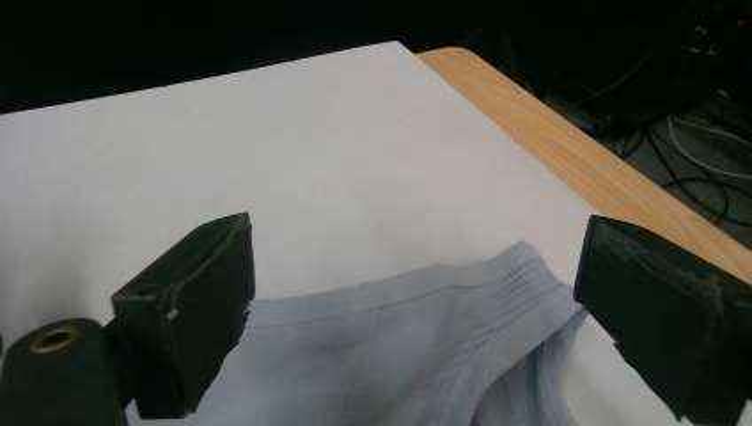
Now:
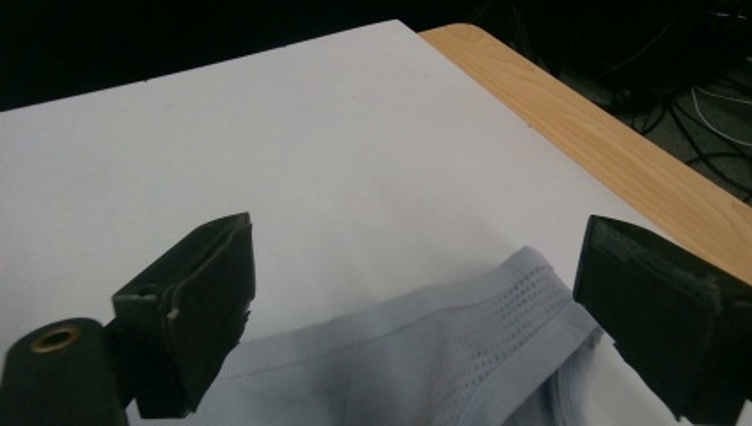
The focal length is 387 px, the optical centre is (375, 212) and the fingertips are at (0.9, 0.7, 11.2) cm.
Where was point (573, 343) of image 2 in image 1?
[557, 323]
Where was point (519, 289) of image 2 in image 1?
[513, 277]
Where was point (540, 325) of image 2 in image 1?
[529, 307]
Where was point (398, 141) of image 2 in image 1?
[396, 149]
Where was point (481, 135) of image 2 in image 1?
[471, 147]
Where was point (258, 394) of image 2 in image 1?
[278, 345]
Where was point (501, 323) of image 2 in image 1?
[496, 304]
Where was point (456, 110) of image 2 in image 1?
[449, 125]
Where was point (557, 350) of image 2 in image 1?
[543, 327]
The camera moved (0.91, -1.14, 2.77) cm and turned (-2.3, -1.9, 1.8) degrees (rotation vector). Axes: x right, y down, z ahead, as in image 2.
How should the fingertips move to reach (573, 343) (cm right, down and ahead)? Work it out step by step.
Match in image 1: (557, 323)
Lens distortion: small
Corrected for the turn = (557, 323) rotated by (2.3, 1.9, -1.8) degrees = (574, 302)
Shift in y = 302 - 343 = -41 px
Pixels from centre = 302 - 212 = 90 px
Depth = (focal length · move down - pixels from centre · move ahead) / shift = (387 · (-1.14) - 90 · 2.77) / (-41) = (-441.18 - 249.3) / (-41) = -690.48 / (-41) = 16.8 cm
Right of the camera = (x - centre x) · depth / focal length = (573 - 375) · 16.8 / 387 = 8.6 cm
Down from the camera = (y - centre y) · depth / focal length = (343 - 212) · 16.8 / 387 = 5.7 cm
Offset = (right, down, depth) - fingertips = (8.6, 5.7, 16.8) - (0.9, 0.7, 11.2) = (7.7, 5.0, 5.6) cm
Between the fingers? no
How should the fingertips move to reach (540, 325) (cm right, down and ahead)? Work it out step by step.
Match in image 1: (529, 307)
Lens distortion: small
Corrected for the turn = (529, 307) rotated by (2.3, 1.9, -1.8) degrees = (545, 287)
Shift in y = 287 - 325 = -38 px
Pixels from centre = 287 - 212 = 75 px
Depth = (focal length · move down - pixels from centre · move ahead) / shift = (387 · (-1.14) - 75 · 2.77) / (-38) = (-441.18 - 207.75) / (-38) = -648.93 / (-38) = 17.1 cm
Right of the camera = (x - centre x) · depth / focal length = (540 - 375) · 17.1 / 387 = 7.3 cm
Down from the camera = (y - centre y) · depth / focal length = (325 - 212) · 17.1 / 387 = 5.0 cm
Offset = (right, down, depth) - fingertips = (7.3, 5.0, 17.1) - (0.9, 0.7, 11.2) = (6.4, 4.3, 5.9) cm
Between the fingers? no
